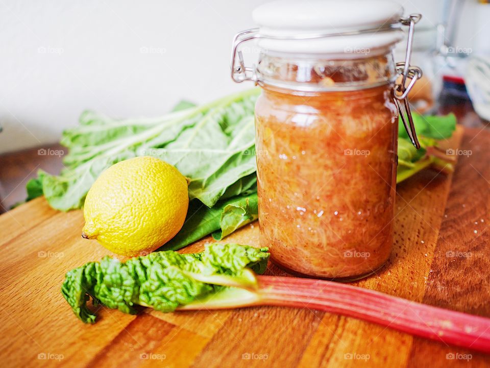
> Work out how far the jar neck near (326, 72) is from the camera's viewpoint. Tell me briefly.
Around 36.2cm.
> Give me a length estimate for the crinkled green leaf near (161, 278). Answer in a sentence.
It's about 12.1cm long.
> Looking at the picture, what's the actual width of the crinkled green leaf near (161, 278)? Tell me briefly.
Close to 3.5cm.
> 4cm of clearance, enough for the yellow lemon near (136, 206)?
no
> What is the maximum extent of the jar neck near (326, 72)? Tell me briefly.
7.7cm or so.
